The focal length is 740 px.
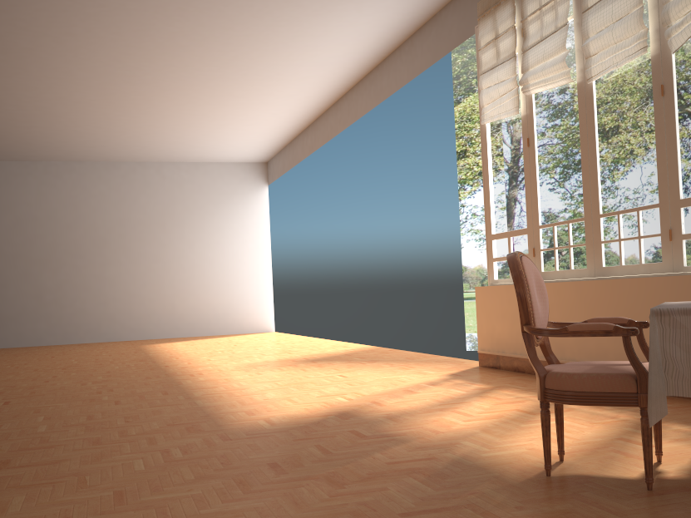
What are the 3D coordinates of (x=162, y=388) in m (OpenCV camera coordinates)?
(-1.68, 1.19, 6.67)

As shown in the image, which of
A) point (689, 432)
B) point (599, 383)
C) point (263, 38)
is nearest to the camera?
point (599, 383)

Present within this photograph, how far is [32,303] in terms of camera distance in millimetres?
15582

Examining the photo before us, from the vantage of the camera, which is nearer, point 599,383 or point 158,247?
point 599,383

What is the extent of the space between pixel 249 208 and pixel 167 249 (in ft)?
7.03

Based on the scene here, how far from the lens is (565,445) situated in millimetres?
3587

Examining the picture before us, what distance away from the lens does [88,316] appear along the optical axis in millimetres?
15937

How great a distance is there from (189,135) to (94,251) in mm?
3815

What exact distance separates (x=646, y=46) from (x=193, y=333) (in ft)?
42.7

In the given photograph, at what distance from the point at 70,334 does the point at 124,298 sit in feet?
4.52

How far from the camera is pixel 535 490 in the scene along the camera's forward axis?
280cm

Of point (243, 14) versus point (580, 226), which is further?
point (243, 14)

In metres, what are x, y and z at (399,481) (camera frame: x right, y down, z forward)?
(0.22, 0.91, 3.01)

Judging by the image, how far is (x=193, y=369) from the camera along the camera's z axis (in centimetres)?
846

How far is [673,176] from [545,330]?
9.05 feet

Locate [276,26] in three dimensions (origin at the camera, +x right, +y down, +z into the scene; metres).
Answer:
(-0.82, -2.76, 8.81)

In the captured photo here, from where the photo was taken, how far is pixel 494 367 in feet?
23.5

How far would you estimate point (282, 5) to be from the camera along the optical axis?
820 cm

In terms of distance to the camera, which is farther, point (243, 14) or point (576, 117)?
point (243, 14)

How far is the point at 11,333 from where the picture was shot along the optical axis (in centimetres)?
1540

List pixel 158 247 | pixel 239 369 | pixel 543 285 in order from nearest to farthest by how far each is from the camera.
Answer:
pixel 543 285
pixel 239 369
pixel 158 247

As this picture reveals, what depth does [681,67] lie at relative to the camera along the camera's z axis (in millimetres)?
5063

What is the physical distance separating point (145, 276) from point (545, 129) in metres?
11.7
